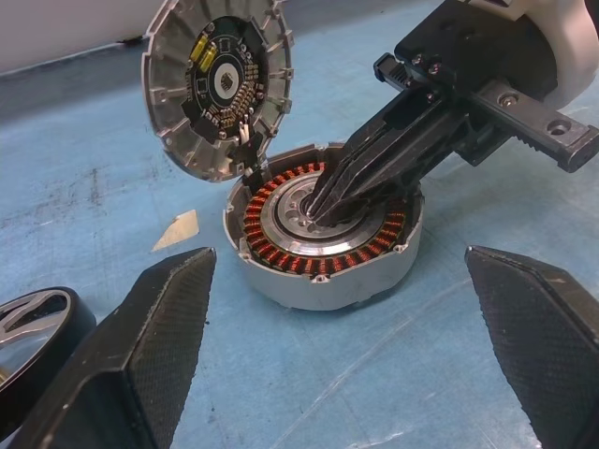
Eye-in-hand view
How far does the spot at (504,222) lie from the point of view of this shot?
about 19 cm

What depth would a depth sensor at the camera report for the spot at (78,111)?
about 40 cm

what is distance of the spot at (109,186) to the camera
about 28 cm

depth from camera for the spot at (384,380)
about 14 cm

